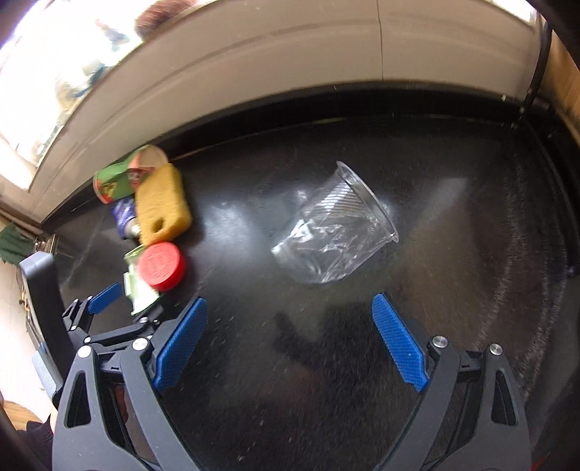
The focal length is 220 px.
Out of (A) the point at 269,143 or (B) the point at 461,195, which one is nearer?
(B) the point at 461,195

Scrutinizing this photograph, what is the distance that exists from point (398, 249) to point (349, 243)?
0.051 m

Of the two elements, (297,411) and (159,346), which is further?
(297,411)

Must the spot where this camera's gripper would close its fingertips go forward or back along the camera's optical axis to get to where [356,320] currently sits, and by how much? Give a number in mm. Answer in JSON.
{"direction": "forward", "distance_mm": 25}

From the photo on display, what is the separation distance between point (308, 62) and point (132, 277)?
296mm

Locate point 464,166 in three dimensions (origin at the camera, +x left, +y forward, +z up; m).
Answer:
(-0.178, 0.172, 0.075)

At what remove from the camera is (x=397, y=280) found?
0.514 feet

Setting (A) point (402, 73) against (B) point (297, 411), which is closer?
(B) point (297, 411)

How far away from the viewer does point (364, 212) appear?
0.134 m

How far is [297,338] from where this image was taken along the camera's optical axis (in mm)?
160

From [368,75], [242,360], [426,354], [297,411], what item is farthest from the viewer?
[368,75]

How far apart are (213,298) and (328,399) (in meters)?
0.131

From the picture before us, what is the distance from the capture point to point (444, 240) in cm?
15.6

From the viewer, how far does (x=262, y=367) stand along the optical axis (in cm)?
15.7

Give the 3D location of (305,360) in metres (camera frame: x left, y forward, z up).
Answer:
(-0.010, 0.152, -0.092)

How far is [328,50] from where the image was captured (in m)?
0.168

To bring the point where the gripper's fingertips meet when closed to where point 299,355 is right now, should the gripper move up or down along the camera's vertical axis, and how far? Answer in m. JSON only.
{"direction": "down", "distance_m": 0.053}

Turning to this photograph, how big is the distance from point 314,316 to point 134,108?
335 millimetres

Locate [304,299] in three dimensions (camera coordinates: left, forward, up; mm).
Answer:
(-10, 170, -47)

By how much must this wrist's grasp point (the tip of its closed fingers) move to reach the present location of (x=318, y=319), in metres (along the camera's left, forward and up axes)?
(-0.019, 0.033, -0.024)

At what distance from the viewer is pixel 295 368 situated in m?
0.151

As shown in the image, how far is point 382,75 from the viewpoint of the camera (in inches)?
7.37

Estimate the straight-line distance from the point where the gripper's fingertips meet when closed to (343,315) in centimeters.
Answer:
5.1

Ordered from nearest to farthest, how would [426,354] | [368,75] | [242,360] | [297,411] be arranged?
[426,354], [297,411], [242,360], [368,75]

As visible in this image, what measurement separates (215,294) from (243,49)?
249 millimetres

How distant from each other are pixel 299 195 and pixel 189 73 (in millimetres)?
195

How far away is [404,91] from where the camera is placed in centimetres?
19.1
